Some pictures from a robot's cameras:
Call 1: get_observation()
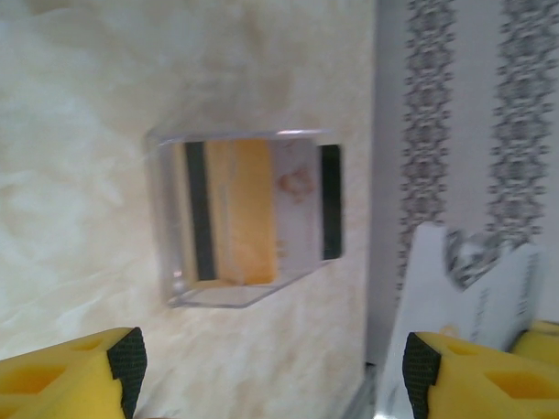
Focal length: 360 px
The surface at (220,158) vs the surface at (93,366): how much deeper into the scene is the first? 143 mm.
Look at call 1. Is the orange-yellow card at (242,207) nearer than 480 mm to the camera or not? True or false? True.
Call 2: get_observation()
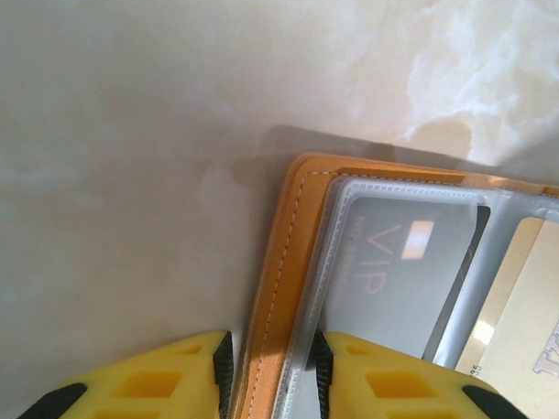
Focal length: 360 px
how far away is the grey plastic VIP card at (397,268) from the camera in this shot About 101 mm.
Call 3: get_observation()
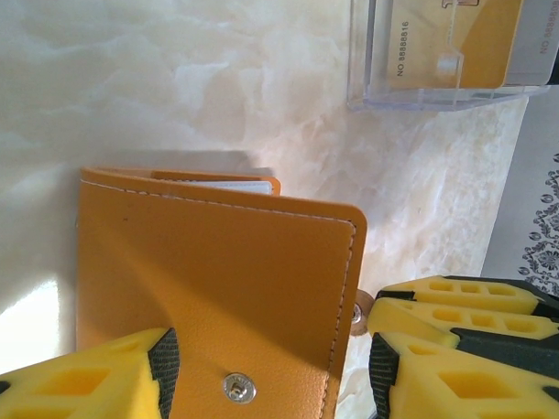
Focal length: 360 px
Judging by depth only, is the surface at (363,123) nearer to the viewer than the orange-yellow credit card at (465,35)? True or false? False.
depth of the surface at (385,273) Around 278 mm.
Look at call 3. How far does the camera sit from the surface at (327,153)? 181 mm, roughly.
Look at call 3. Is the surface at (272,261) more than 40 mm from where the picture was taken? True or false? True.
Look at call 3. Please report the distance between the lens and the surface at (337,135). Maybe 184 mm.
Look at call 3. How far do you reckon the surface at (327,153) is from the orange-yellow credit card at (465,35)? Just about 83 mm.
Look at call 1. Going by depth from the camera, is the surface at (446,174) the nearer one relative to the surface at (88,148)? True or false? False.
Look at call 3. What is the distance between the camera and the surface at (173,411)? Around 95 mm.
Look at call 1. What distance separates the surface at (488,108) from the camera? That's 556 mm.
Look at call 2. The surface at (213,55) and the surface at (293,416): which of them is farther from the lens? The surface at (293,416) sits farther back.
